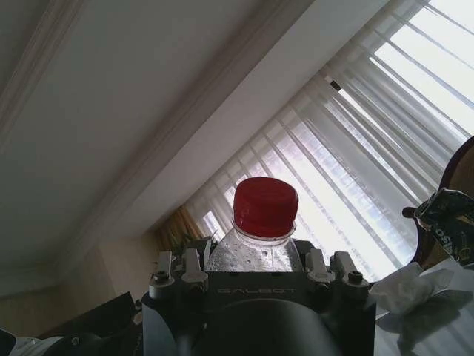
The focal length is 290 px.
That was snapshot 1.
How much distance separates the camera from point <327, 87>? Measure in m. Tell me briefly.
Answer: The z-distance from the camera to point <327, 87> is 2.61 metres.
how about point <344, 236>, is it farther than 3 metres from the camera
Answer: No
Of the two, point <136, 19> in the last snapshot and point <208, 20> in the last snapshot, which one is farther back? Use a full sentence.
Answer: Between point <136, 19> in the last snapshot and point <208, 20> in the last snapshot, the one lying at greater depth is point <208, 20> in the last snapshot.
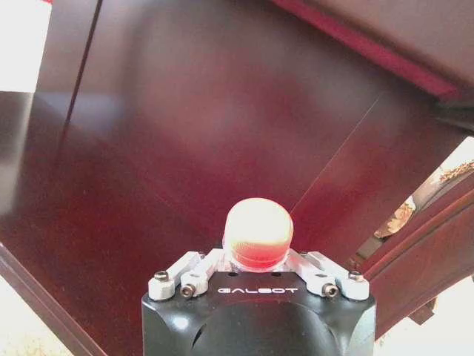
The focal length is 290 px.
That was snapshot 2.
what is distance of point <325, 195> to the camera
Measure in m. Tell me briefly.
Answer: The range from the camera to point <325, 195> is 0.60 metres.
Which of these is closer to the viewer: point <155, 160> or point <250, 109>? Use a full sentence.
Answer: Out of point <155, 160> and point <250, 109>, closest to the camera is point <250, 109>.
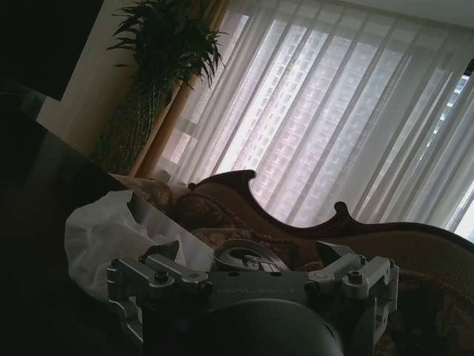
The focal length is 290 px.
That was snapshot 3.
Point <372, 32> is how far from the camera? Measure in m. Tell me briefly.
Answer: Point <372, 32> sits 2.15 metres from the camera.
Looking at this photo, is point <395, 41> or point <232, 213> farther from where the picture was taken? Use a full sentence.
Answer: Between point <395, 41> and point <232, 213>, the greater distance from the camera belongs to point <395, 41>.
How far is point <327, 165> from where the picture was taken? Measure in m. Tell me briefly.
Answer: The camera is separated from point <327, 165> by 2.17 metres.
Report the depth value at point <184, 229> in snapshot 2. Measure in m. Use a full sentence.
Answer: Measured from the camera, point <184, 229> in snapshot 2 is 0.69 metres away.
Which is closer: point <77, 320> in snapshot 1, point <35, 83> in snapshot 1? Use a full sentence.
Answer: Between point <77, 320> in snapshot 1 and point <35, 83> in snapshot 1, the one more in the foreground is point <35, 83> in snapshot 1.
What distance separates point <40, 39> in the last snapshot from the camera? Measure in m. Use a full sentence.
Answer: From the look of it, point <40, 39> in the last snapshot is 1.95 metres from the camera.
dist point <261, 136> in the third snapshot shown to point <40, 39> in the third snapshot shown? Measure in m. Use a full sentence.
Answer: From point <261, 136> in the third snapshot shown to point <40, 39> in the third snapshot shown it is 1.71 metres.
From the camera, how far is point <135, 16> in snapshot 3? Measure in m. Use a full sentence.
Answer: The distance from the camera to point <135, 16> in snapshot 3 comes out to 1.91 metres.
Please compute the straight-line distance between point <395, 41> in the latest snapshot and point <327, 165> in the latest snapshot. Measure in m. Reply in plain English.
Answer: Straight-line distance, point <395, 41> in the latest snapshot to point <327, 165> in the latest snapshot: 1.02 metres.
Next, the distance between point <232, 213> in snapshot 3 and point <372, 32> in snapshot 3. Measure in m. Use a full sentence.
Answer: Measured point to point, point <232, 213> in snapshot 3 and point <372, 32> in snapshot 3 are 1.75 metres apart.
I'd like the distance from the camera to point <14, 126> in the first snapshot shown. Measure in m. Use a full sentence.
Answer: The camera depth at point <14, 126> in the first snapshot shown is 1.66 metres.
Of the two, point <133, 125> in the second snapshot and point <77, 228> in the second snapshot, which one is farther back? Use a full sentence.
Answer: Between point <77, 228> in the second snapshot and point <133, 125> in the second snapshot, the one that lies farther from the camera is point <133, 125> in the second snapshot.
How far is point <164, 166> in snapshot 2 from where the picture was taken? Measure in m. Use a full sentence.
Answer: The camera sees point <164, 166> in snapshot 2 at a depth of 0.71 metres.
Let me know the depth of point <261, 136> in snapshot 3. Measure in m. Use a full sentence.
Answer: From the lens, point <261, 136> in snapshot 3 is about 2.40 metres away.
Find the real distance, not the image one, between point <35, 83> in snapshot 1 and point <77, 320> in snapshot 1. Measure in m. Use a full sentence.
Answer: In the real scene, point <35, 83> in snapshot 1 and point <77, 320> in snapshot 1 are separated by 1.75 metres, point to point.
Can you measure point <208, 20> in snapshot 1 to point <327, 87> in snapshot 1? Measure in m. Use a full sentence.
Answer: Point <327, 87> in snapshot 1 lies at a distance from point <208, 20> in snapshot 1 of about 1.30 metres.
